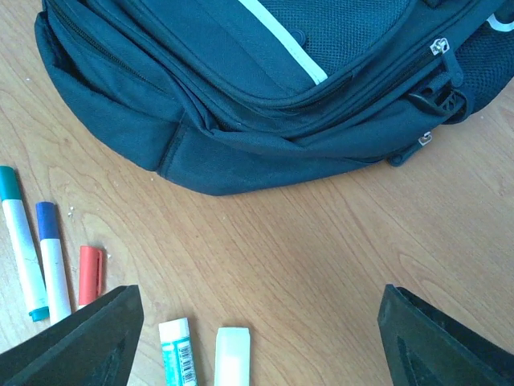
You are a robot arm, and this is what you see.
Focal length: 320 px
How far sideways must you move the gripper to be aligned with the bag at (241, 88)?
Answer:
1.5 cm to the left
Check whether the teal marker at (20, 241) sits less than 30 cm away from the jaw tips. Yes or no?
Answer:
yes
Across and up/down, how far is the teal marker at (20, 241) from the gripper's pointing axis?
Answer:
17.7 cm to the left, 6.0 cm down
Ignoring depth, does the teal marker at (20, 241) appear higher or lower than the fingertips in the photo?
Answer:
higher
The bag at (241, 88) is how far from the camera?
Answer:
approximately 21.1 cm
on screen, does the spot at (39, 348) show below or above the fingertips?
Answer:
below
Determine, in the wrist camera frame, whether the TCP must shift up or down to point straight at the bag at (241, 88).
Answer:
up
